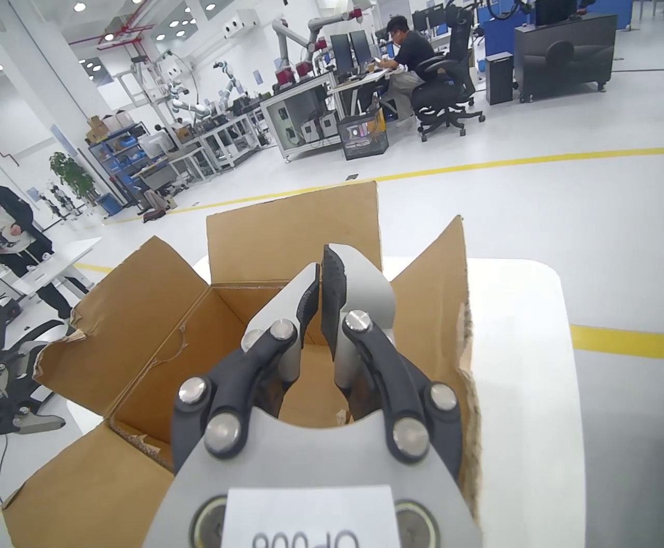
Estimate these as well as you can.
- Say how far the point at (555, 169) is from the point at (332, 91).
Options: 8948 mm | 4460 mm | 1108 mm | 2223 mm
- 2223 mm
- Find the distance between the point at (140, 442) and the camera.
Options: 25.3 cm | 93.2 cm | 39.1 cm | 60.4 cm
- 25.3 cm
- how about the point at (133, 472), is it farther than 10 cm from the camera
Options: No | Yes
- Yes
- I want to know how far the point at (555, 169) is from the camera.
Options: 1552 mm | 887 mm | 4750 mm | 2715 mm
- 1552 mm
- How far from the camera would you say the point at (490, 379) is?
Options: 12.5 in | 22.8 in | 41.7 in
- 12.5 in
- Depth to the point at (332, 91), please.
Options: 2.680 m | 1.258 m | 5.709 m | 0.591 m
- 2.680 m
